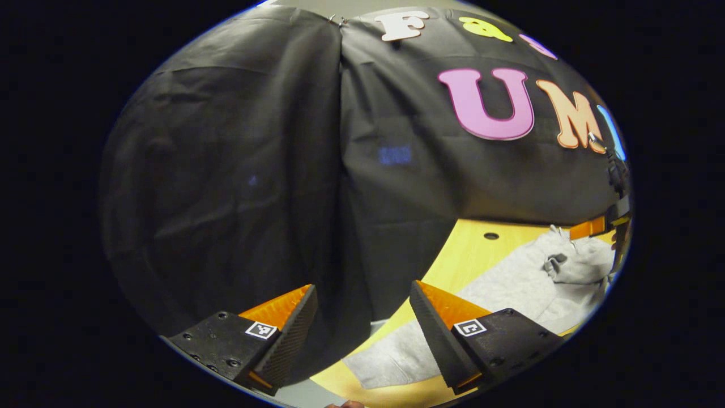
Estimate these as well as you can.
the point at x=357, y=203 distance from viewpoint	0.702 meters
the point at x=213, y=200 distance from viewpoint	0.255 meters
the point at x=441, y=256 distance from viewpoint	0.442 meters
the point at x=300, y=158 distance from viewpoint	0.439 meters
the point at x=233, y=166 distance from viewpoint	0.287 meters
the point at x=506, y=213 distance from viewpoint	0.517 meters
